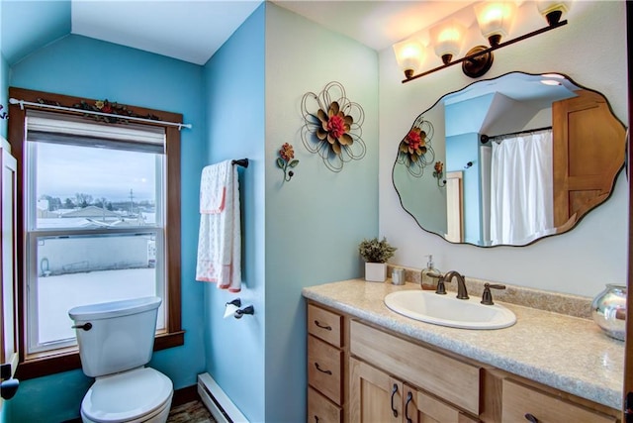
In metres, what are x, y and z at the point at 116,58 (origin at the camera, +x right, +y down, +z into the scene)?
(-1.31, -0.99, 2.05)

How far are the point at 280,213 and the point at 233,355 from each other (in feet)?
3.18

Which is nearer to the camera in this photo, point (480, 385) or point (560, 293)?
point (480, 385)

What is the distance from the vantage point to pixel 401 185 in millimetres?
1986

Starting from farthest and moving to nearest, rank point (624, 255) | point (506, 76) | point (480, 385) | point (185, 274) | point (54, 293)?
point (185, 274)
point (54, 293)
point (506, 76)
point (624, 255)
point (480, 385)

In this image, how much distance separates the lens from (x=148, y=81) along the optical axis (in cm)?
216

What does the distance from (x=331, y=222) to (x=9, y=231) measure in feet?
5.40

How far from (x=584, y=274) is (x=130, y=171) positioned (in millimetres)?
2582

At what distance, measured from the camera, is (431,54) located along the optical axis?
1819mm

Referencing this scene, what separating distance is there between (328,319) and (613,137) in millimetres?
1417

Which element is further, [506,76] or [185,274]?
[185,274]

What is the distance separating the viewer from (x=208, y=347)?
2.30 metres

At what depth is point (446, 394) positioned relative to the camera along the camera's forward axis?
109 cm

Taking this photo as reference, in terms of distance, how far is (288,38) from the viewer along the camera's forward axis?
1.69 metres

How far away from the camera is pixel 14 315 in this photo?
166 centimetres

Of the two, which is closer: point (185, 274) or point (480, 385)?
point (480, 385)

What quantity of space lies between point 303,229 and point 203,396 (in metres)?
1.48

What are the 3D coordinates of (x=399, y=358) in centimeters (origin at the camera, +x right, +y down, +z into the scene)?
(33, 58, 126)

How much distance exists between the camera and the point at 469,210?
1669 mm

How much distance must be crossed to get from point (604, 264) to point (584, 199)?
266mm

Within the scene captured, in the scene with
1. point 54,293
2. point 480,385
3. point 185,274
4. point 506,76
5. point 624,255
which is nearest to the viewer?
point 480,385

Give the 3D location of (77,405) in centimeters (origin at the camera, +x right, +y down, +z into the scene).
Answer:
(-144, 117, 190)

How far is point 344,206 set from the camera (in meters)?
1.94
